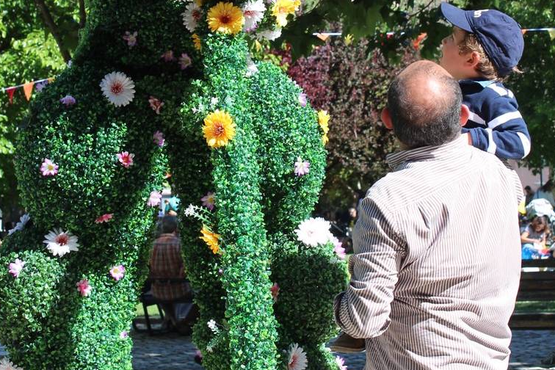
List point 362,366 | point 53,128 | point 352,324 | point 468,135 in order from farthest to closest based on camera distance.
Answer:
point 362,366
point 53,128
point 468,135
point 352,324

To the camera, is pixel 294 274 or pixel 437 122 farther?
pixel 294 274

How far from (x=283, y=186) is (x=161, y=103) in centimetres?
67

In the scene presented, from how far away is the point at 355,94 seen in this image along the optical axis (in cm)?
2632

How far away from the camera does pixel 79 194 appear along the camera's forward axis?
13.1 ft

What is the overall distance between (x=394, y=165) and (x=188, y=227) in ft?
5.10

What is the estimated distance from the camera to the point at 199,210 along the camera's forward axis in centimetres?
403

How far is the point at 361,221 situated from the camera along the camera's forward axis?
2.58 meters

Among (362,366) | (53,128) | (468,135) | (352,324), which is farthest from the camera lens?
(362,366)

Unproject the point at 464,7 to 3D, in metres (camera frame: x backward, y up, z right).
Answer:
(-8.38, 1.62, 1.70)

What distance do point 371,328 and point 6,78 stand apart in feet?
55.3

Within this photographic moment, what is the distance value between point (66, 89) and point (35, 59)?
14303 mm

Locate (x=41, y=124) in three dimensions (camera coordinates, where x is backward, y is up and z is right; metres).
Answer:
(-4.05, 0.27, -1.04)

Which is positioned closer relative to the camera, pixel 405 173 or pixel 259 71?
pixel 405 173

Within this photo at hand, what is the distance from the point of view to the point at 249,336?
364 centimetres

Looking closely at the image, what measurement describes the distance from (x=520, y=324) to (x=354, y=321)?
6096mm

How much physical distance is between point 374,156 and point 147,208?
22447 millimetres

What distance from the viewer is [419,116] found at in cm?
265

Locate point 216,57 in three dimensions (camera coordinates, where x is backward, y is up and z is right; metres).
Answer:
(-3.99, 0.55, -0.27)

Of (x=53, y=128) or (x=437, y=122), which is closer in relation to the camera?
(x=437, y=122)

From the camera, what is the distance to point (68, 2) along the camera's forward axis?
17789 mm

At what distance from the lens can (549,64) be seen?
2833 cm

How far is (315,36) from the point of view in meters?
7.74
